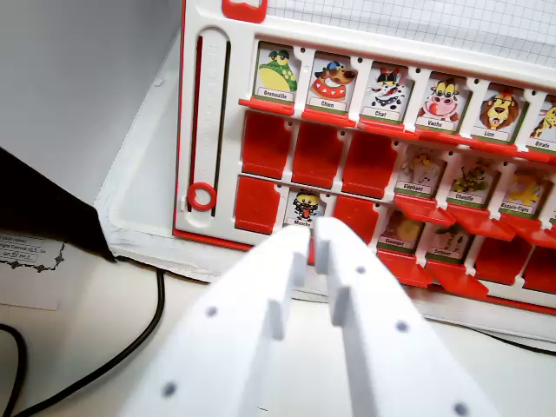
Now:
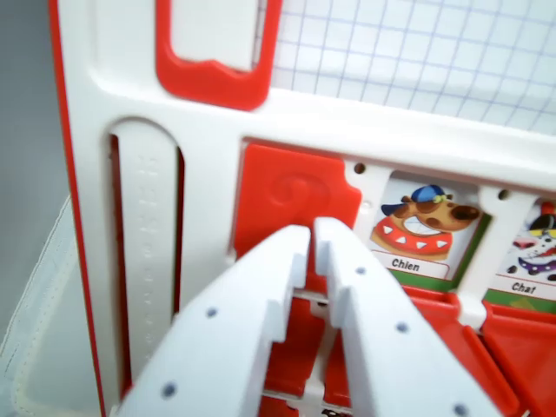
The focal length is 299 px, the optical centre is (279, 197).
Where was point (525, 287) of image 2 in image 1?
[381, 113]
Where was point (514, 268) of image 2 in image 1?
[374, 102]
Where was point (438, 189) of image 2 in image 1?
[337, 63]
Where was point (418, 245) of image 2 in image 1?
[332, 93]
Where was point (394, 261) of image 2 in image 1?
[322, 102]
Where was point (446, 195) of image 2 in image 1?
[340, 66]
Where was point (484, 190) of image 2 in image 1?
[351, 58]
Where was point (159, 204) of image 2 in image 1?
[217, 70]
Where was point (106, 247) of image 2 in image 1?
[191, 93]
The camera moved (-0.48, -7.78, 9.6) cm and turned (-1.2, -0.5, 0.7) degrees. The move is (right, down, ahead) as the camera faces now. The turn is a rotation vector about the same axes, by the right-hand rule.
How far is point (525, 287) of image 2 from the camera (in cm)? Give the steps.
Same point in image 1: (381, 113)
Lens distortion: small
With the camera's turn undone = (381, 113) rotated by (1.2, 0.5, -0.7) degrees = (383, 105)
Parallax in y = 105 - 287 = -182 px
Pixels from centre = 105 - 197 = -92 px
Depth = (focal length * move down - pixels from centre * move ahead) / parallax = (299 * (-7.78) - (-92) * 9.6) / (-182) = (-2326.22 - (-883.2)) / (-182) = -1443.02 / (-182) = 7.9 cm
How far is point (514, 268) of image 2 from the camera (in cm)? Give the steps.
Same point in image 1: (374, 102)
Lens distortion: small
With the camera's turn undone = (374, 102) rotated by (1.2, 0.5, -0.7) degrees = (376, 94)
Parallax in y = 94 - 268 = -174 px
Pixels from centre = 94 - 197 = -103 px
Depth = (focal length * move down - pixels from centre * move ahead) / parallax = (299 * (-7.78) - (-103) * 9.6) / (-174) = (-2326.22 - (-988.8)) / (-174) = -1337.42 / (-174) = 7.7 cm
